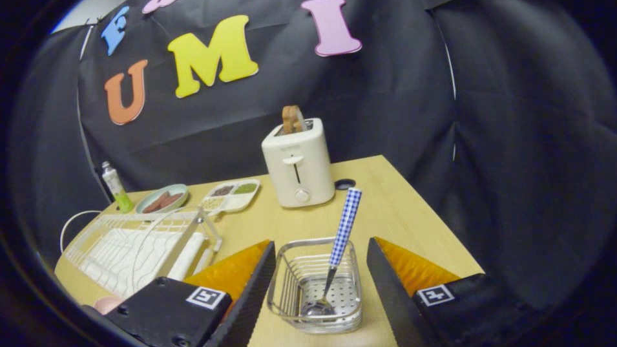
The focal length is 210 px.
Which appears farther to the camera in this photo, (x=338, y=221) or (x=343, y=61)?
(x=343, y=61)

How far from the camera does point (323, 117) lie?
2.182 ft

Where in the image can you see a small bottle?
[115,186]

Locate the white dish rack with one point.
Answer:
(128, 247)

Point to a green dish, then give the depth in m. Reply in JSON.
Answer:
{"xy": [163, 199], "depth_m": 0.571}

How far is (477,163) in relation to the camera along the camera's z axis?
561mm

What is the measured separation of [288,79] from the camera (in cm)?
61.2

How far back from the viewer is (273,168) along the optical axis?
15.50 inches

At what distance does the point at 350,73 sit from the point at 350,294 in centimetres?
67.7

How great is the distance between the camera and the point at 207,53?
0.56 meters

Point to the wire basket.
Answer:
[315,287]

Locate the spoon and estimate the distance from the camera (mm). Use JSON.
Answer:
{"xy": [338, 247], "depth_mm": 159}

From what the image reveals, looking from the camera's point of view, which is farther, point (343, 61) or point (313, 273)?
point (343, 61)

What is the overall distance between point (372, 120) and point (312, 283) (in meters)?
0.61

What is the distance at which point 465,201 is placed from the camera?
2.156 ft

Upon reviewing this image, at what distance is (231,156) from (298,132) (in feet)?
1.37

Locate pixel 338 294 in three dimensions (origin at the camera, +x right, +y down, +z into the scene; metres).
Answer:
(0.032, 0.164, 0.204)

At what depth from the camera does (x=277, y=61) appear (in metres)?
0.59

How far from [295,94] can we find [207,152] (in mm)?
403

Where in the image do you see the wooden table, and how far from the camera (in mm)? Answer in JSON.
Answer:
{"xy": [412, 208], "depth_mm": 322}

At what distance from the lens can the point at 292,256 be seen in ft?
0.96

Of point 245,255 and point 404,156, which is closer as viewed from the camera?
point 245,255

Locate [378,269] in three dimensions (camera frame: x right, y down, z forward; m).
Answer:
(0.045, 0.074, 0.119)
